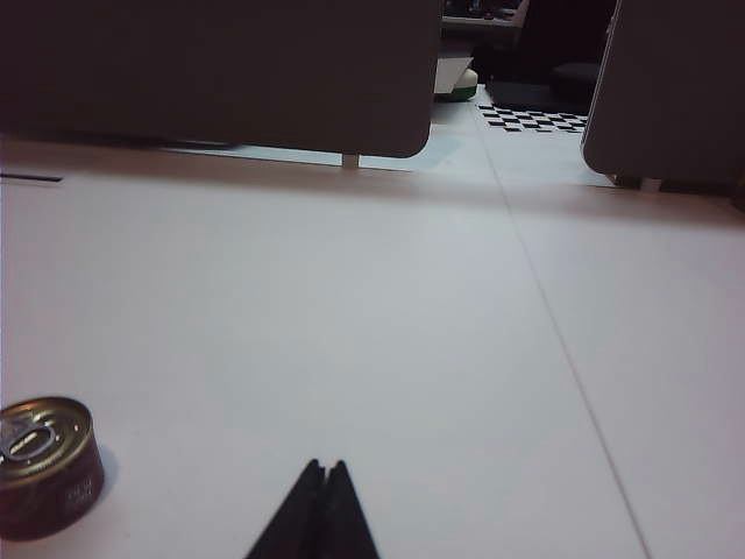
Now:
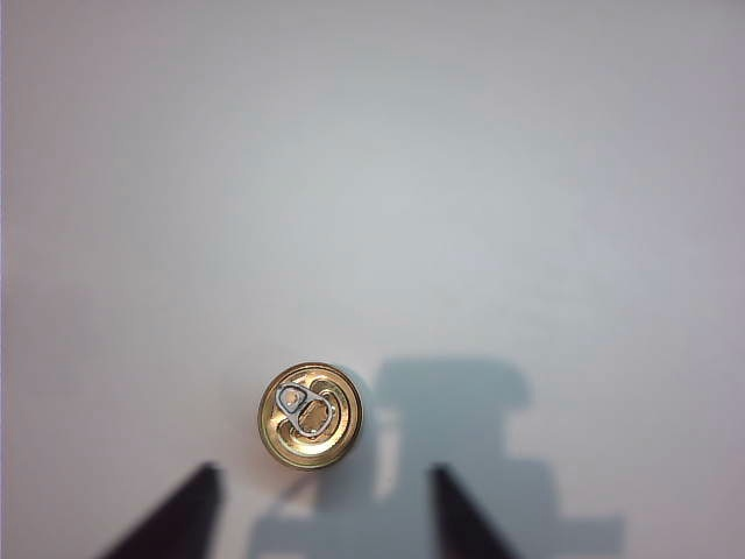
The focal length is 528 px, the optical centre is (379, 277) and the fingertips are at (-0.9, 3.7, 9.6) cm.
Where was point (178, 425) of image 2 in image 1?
out of view
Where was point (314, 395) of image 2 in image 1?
[37, 426]
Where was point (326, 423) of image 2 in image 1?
[45, 447]
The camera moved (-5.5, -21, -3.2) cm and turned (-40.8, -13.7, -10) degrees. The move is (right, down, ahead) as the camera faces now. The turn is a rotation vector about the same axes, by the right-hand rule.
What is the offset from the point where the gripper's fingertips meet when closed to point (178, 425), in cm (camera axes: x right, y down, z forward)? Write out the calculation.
Same point in image 1: out of view, so can't triangulate
Depth by eye: about 30.9 cm
Right of the camera = (x - centre x) * depth / focal length = (178 - 379) * 30.9 / 528 = -11.8 cm
Down from the camera = (y - centre y) * depth / focal length = (425 - 277) * 30.9 / 528 = 8.7 cm
From the fingertips = (right, down, depth) - fingertips = (-11.8, 8.7, 30.9) - (-0.9, 3.7, 9.6) = (-10.9, 5.0, 21.3) cm
Is that point where the fingertips would close? no
